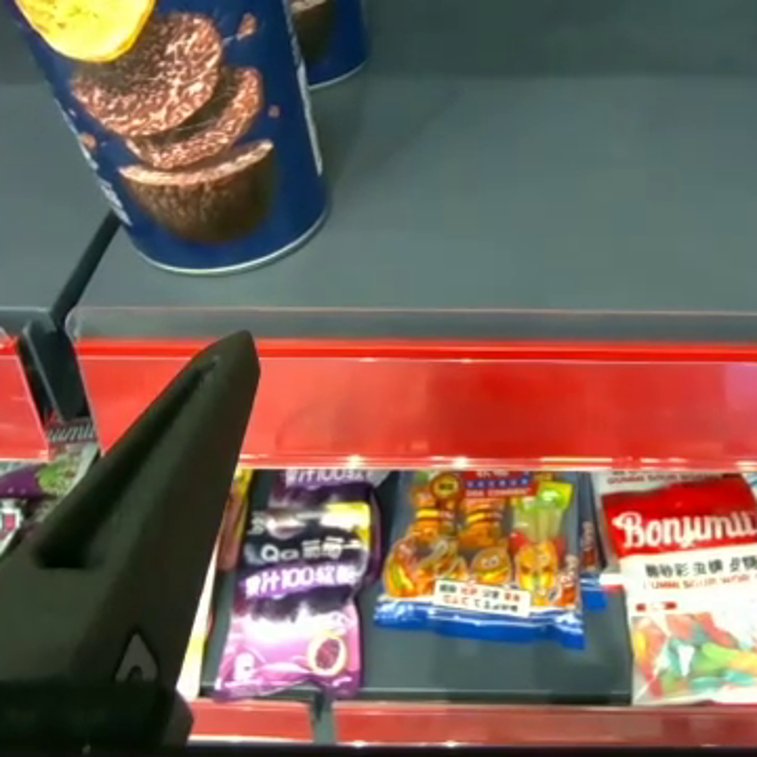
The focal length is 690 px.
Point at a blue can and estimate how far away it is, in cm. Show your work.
Position in the image: (175, 72)
Opposite edges: (81, 143), (307, 102)
Size in pixels = √((307 − 81)² + (143 − 102)²) = 230 px
Real size ≈ 6.0 cm
Depth = focal length × real size ÷ size in pixels = 690 × 6.0 ÷ 230 = 18.0 cm
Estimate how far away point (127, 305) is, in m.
0.201
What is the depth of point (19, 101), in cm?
27.5
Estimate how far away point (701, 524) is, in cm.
54.4
